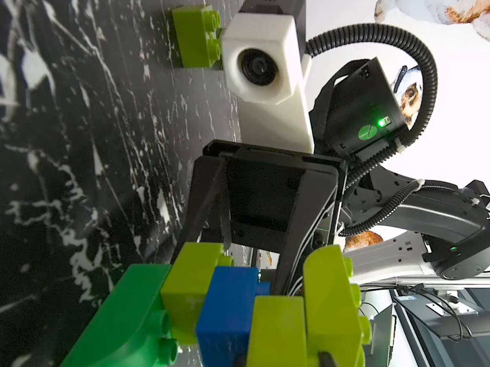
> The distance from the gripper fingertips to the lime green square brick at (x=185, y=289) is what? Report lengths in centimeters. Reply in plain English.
Something like 4.7 centimeters.
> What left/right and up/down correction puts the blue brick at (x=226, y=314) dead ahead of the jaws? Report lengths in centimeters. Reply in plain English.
Roughly 2.1 centimeters left and 0.7 centimeters up.
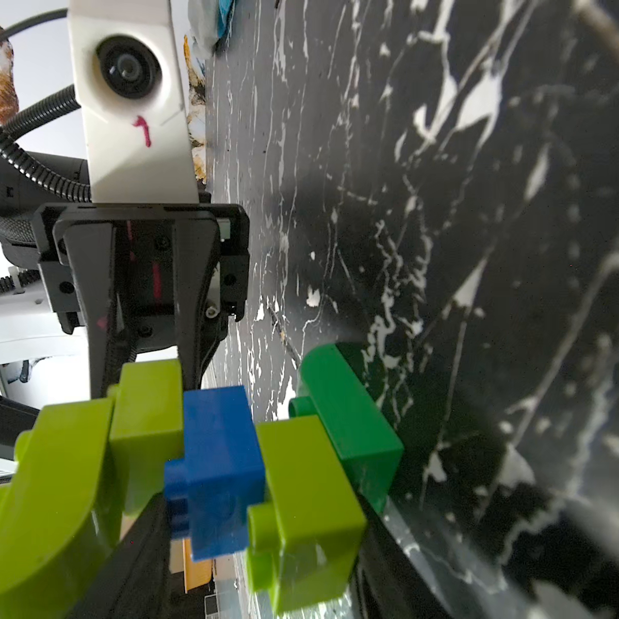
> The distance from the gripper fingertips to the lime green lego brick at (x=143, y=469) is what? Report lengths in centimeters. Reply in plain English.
Something like 3.7 centimeters.
